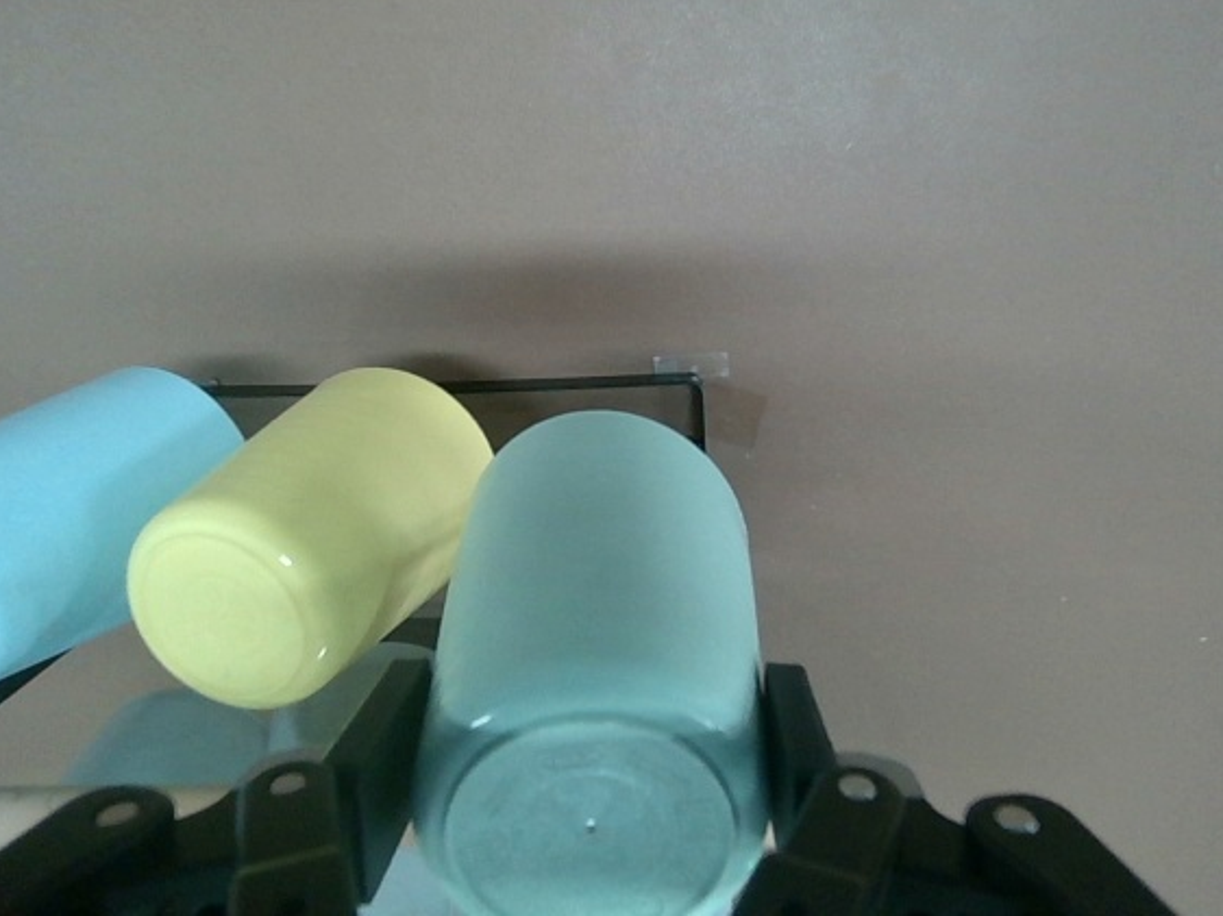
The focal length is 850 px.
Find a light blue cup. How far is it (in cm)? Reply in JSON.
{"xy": [593, 773], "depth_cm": 12.5}
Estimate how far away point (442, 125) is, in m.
0.320
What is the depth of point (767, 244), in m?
0.331
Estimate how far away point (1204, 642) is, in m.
0.377
